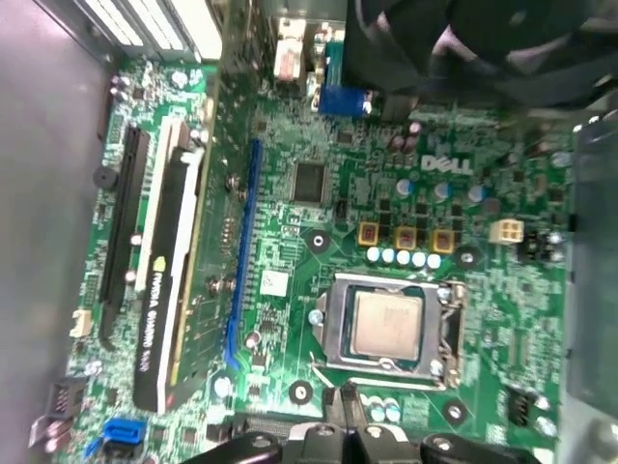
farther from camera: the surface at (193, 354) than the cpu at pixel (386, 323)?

no

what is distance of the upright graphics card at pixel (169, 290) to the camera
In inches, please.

roughly 4.8 in

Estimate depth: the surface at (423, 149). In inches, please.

roughly 7.8 in

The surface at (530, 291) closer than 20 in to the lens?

yes

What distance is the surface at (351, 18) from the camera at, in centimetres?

roughly 11.5 cm

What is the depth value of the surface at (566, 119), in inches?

roughly 7.1 in

